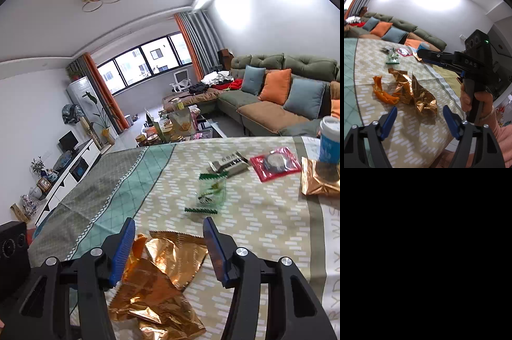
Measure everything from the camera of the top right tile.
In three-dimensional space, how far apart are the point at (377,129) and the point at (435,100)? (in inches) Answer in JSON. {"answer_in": 4.7}
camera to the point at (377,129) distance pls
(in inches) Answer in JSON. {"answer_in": 2.2}
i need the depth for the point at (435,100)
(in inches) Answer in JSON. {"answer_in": 6.2}
